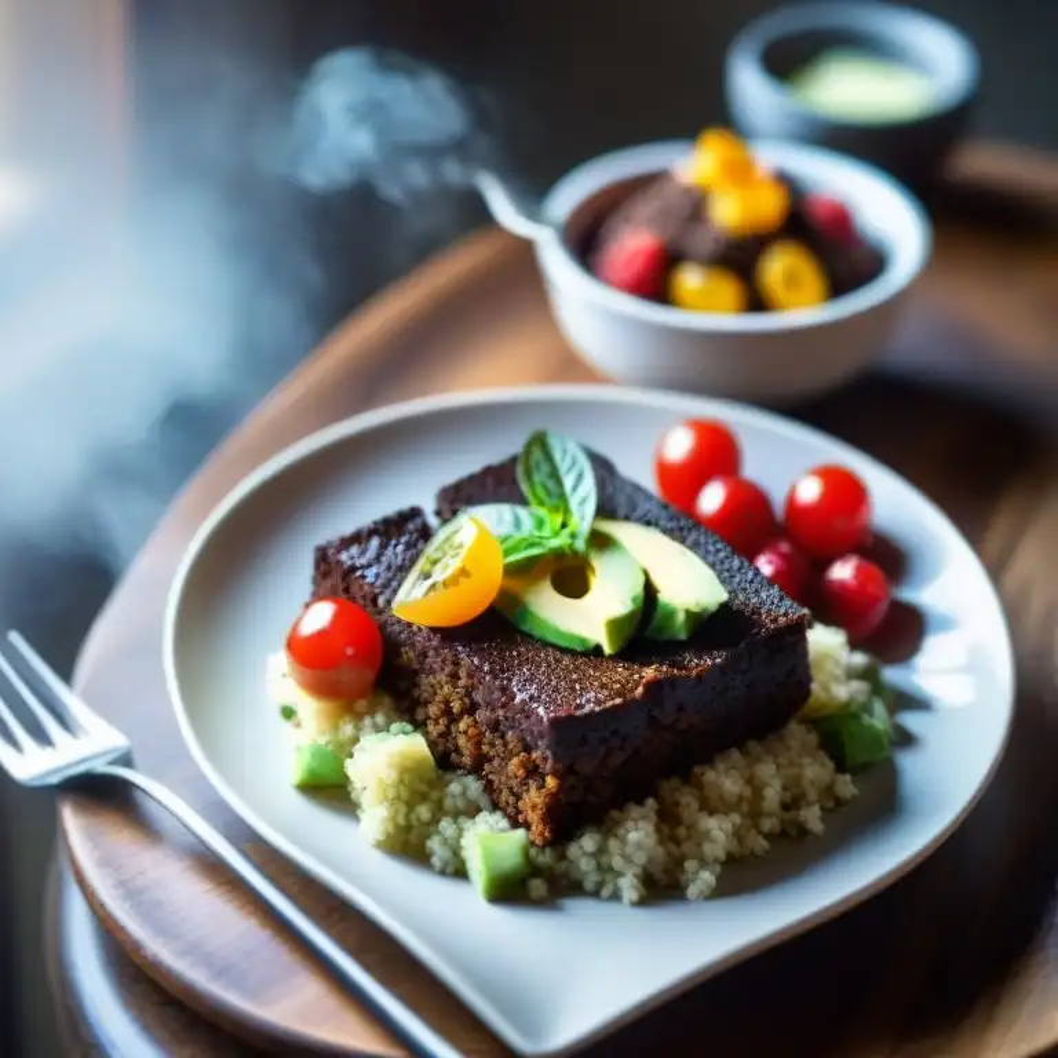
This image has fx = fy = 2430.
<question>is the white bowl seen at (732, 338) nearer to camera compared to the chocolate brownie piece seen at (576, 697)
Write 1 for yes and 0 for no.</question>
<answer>0</answer>
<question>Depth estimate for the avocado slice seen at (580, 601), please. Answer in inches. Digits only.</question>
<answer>25.0</answer>
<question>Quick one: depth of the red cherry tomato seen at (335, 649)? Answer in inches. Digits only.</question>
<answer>24.9</answer>
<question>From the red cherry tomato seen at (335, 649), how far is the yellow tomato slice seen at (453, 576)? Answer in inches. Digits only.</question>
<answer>1.4</answer>
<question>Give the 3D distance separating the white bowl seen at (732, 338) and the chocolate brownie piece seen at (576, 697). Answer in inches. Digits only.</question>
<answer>7.6</answer>
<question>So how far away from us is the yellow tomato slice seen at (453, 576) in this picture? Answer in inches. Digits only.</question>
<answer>24.9</answer>
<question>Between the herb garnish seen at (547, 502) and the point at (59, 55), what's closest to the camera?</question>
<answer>herb garnish seen at (547, 502)</answer>
